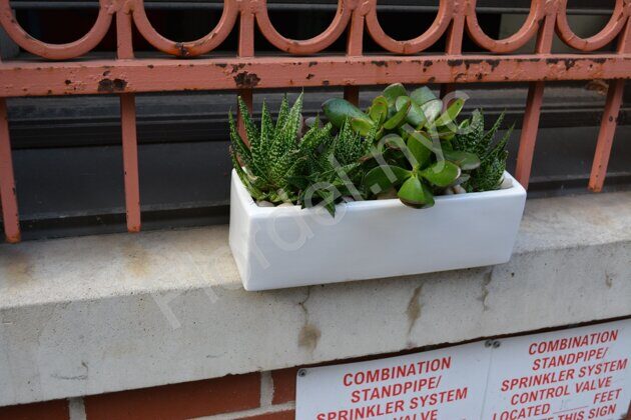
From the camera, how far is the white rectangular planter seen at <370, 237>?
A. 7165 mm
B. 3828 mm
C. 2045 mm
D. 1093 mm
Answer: D
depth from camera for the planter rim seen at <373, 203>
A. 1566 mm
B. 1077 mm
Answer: B
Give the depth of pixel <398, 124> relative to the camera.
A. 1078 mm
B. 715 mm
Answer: A
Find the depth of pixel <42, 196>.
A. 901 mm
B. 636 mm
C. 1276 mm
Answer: C
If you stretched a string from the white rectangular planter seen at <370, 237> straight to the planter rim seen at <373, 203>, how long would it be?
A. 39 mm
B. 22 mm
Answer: A
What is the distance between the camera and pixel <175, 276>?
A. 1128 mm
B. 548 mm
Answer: A
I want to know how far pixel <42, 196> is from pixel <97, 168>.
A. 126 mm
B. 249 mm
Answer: A
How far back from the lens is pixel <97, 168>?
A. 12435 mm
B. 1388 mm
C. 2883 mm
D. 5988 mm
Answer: B
